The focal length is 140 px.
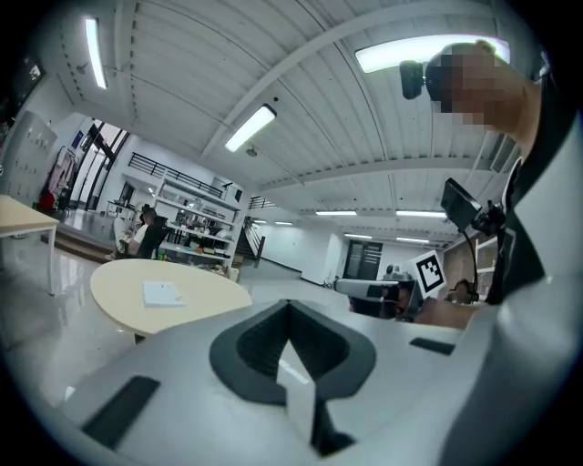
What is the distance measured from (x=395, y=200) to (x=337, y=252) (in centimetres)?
316.0

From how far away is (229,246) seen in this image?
3339 mm

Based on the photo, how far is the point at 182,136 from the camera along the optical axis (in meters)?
2.162

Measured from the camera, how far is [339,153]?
6.624 feet

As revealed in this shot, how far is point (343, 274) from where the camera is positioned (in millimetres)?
5914

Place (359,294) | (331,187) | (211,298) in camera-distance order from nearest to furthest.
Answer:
(359,294) → (211,298) → (331,187)

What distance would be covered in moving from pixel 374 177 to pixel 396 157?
693 mm

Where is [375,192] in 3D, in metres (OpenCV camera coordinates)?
(1.981, -0.996, 2.836)

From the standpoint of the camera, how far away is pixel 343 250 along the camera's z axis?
5798mm

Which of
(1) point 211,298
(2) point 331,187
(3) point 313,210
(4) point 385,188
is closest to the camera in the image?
(1) point 211,298

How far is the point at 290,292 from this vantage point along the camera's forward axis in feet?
12.584

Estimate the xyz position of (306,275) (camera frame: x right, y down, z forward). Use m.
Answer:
(0.644, 1.643, 5.447)

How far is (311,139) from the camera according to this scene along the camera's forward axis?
1911 millimetres

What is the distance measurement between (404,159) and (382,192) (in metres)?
1.176

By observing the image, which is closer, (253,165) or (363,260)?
(253,165)

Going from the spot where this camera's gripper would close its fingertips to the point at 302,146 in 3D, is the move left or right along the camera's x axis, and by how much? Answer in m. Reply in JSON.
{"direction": "right", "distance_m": 0.201}

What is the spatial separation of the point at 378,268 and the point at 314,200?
4234 mm

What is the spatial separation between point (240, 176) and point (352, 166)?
2.914 m

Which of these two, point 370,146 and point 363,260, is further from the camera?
point 363,260

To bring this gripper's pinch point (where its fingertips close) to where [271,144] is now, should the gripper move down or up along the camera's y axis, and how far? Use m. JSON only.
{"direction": "up", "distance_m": 1.704}

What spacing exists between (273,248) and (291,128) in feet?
16.695

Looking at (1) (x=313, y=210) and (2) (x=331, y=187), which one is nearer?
(2) (x=331, y=187)

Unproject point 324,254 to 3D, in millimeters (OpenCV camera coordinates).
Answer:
(1299, 741, 5134)

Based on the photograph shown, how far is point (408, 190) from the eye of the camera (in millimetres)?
2318

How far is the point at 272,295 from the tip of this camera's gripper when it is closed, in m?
3.572

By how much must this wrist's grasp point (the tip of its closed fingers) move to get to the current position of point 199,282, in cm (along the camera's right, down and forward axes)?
(-67.3, 29.3, 75.3)

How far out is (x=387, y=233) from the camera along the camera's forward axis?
4762 mm
